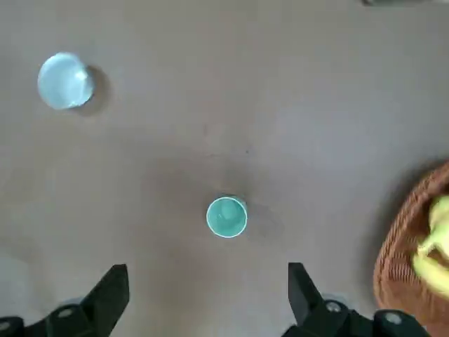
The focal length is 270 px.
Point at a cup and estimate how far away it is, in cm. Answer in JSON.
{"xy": [226, 217], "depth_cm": 57.3}
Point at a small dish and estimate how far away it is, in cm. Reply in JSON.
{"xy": [64, 80], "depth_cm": 62.2}
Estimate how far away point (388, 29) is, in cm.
50.6
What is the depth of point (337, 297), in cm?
55.4
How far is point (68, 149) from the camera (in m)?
0.662
